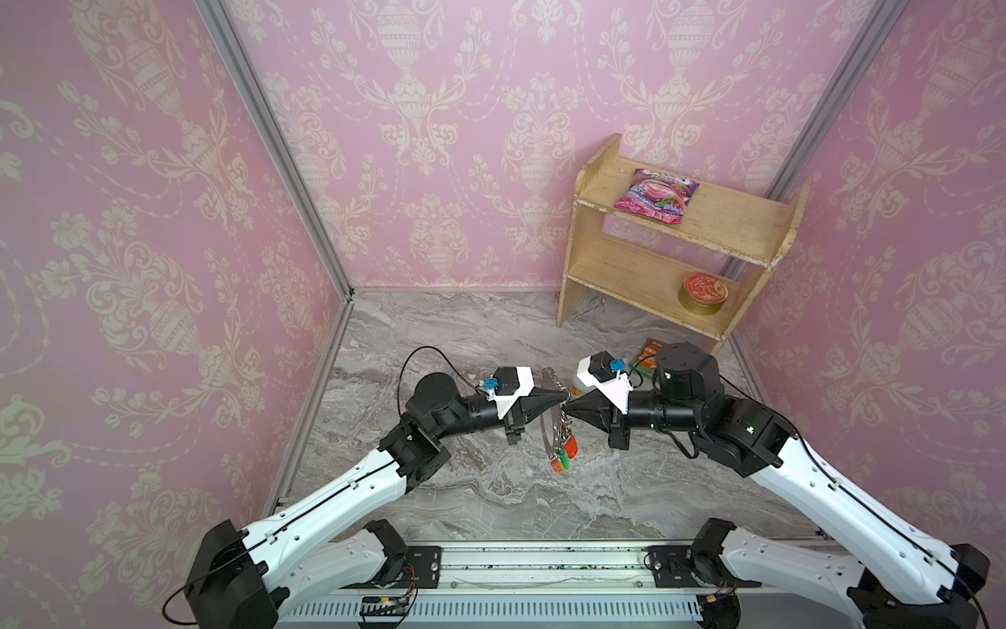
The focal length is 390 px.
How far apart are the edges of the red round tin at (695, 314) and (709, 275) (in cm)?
10.3
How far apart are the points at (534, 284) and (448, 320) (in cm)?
30.5
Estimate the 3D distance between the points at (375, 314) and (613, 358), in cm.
85.5
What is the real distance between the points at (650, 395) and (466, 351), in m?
0.619
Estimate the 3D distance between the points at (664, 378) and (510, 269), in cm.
77.6
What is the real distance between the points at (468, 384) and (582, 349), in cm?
62.3
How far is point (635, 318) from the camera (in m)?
1.164
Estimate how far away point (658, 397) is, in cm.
55.3
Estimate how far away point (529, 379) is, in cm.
51.6
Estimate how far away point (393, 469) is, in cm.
51.6
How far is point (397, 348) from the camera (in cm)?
109.5
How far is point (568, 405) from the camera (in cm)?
61.2
